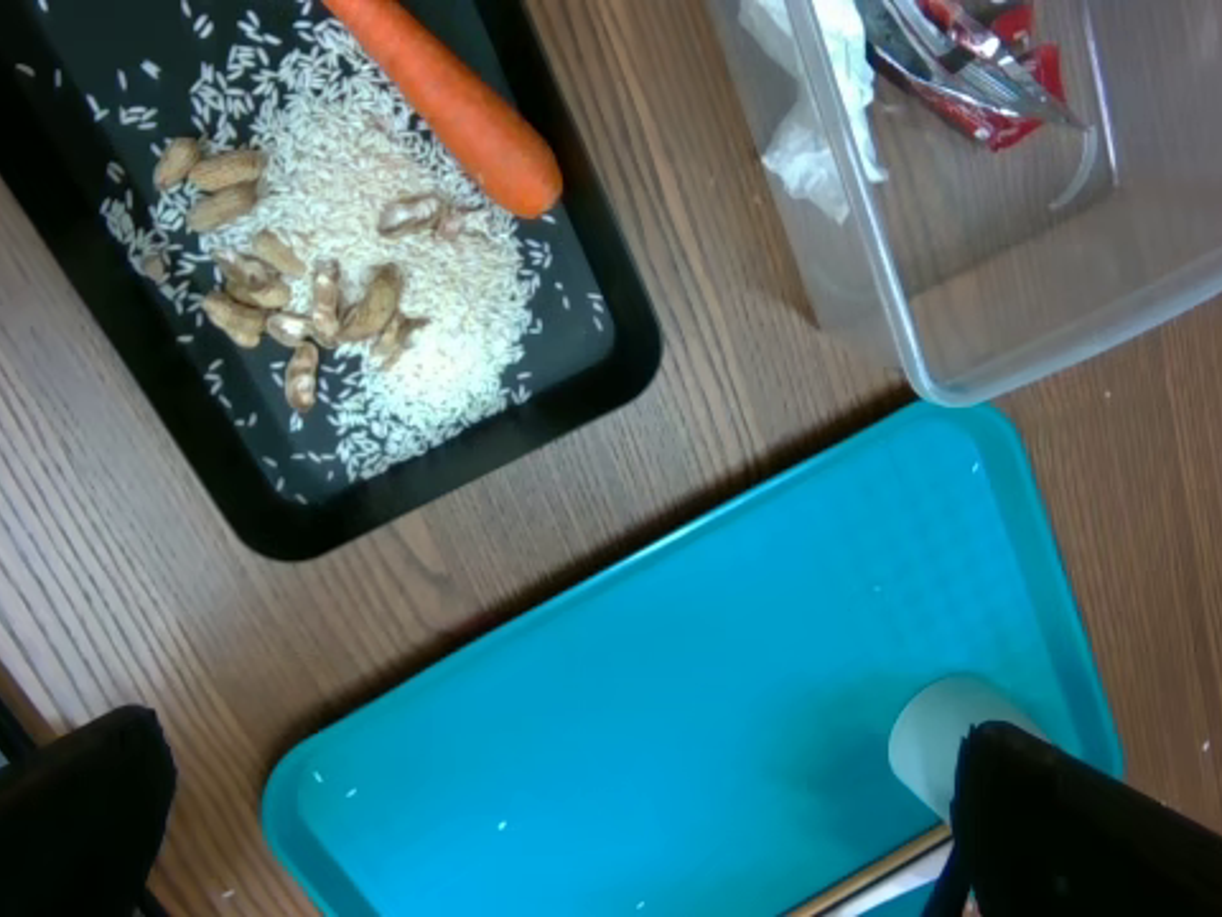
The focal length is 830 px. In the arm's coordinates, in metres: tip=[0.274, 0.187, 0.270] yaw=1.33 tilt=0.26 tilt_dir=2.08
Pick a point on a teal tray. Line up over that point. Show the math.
Teal tray: pixel (622, 765)
Spot straight below the gripper: (442, 367)
Error right in the image ≈ 0.087 m
Error up in the image ≈ -0.210 m
Image right, in the arm's axes = (cos(yaw), sin(yaw)) = (cos(1.33), sin(1.33)) = (0.238, 0.971)
Image up, in the arm's axes = (-sin(yaw), cos(yaw)) = (-0.971, 0.238)
Move = error right × image right + error up × image up = 0.087 × (0.238, 0.971) + (-0.210) × (-0.971, 0.238) = (0.225, 0.034) m
New position = tip + move = (0.274, 0.187) + (0.225, 0.034) = (0.499, 0.221) m
Distance to move = √(0.225² + 0.034²) = 0.228 m
Lined up before the move (within 0.02 m)? 0.228 ≥ 0.02, so no
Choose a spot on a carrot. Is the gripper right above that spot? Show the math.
Carrot: pixel (479, 128)
Spot straight below the gripper: (442, 367)
Error right in the image ≈ 0.015 m
Error up in the image ≈ 0.093 m
Image right, in the arm's axes = (cos(yaw), sin(yaw)) = (cos(1.33), sin(1.33)) = (0.238, 0.971)
Image up, in the arm's axes = (-sin(yaw), cos(yaw)) = (-0.971, 0.238)
Move = error right × image right + error up × image up = 0.015 × (0.238, 0.971) + 0.093 × (-0.971, 0.238) = (-0.087, 0.037) m
New position = tip + move = (0.274, 0.187) + (-0.087, 0.037) = (0.187, 0.224) m
Distance to move = √((-0.087)² + 0.037²) = 0.095 m
Lined up (within 0.02 m)? 0.095 ≥ 0.02, so no
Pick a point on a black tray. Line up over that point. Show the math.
Black tray: pixel (294, 505)
Spot straight below the gripper: (442, 367)
Error right in the image ≈ -0.066 m
Error up in the image ≈ -0.059 m
Image right, in the arm's axes = (cos(yaw), sin(yaw)) = (cos(1.33), sin(1.33)) = (0.238, 0.971)
Image up, in the arm's axes = (-sin(yaw), cos(yaw)) = (-0.971, 0.238)
Move = error right × image right + error up × image up = -0.066 × (0.238, 0.971) + (-0.059) × (-0.971, 0.238) = (0.042, -0.078) m
New position = tip + move = (0.274, 0.187) + (0.042, -0.078) = (0.316, 0.109) m
Distance to move = √(0.042² + (-0.078)²) = 0.089 m
Lined up before the move (within 0.02 m)? 0.089 ≥ 0.02, so no
